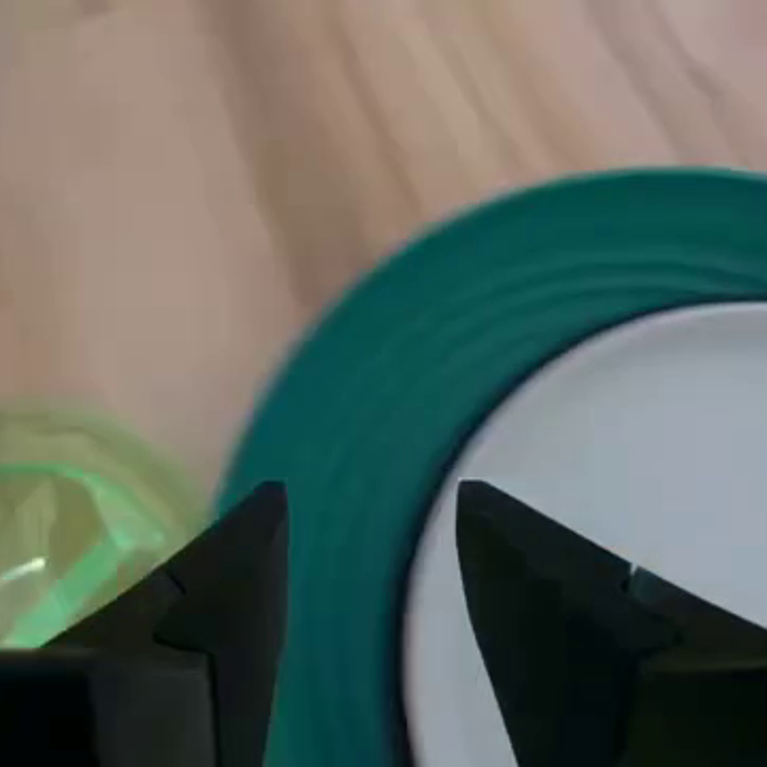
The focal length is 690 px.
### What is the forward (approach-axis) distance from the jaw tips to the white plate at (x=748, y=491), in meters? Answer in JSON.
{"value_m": 0.081}

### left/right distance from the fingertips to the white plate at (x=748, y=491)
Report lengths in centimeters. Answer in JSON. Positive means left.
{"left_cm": -11.5}

